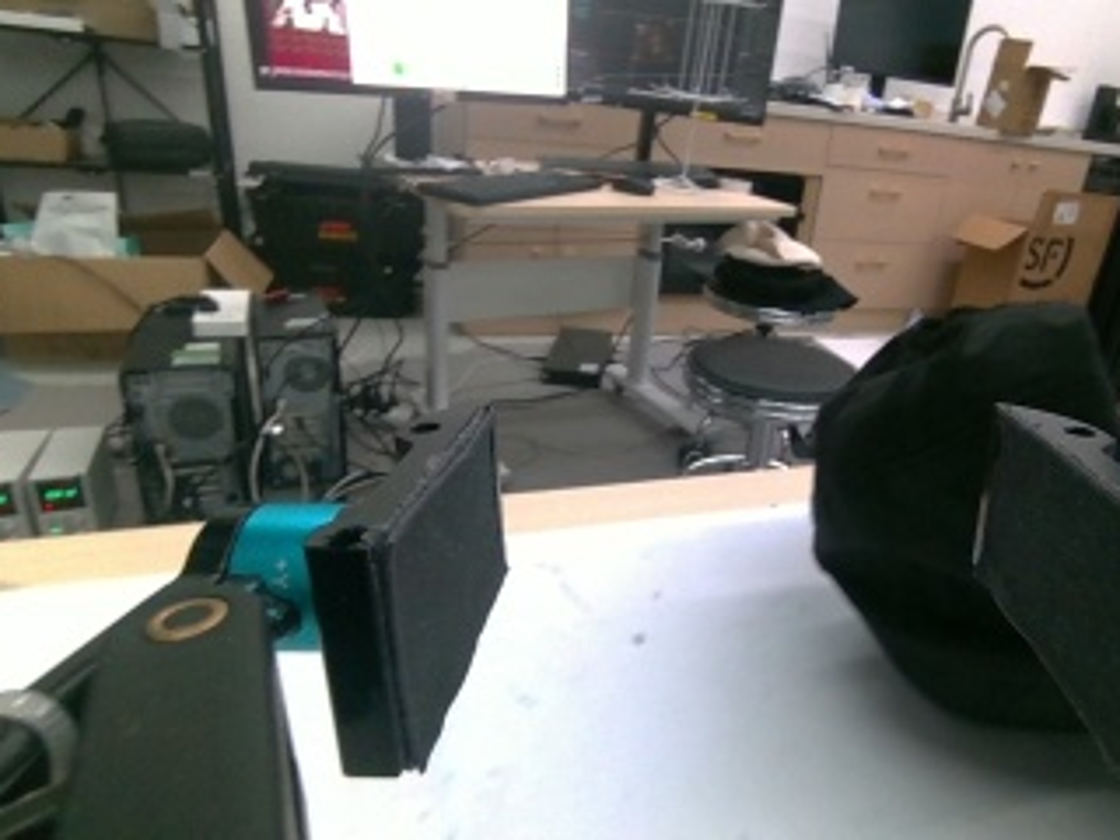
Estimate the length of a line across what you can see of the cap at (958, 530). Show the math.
Actual size ≈ 13.8 cm
Edges: (921, 689), (1010, 307)
Apparent size = √((1010 − 921)² + (689 − 307)²) = 392 px
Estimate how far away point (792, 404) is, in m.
1.269
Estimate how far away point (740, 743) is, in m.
0.284
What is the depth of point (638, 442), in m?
2.001
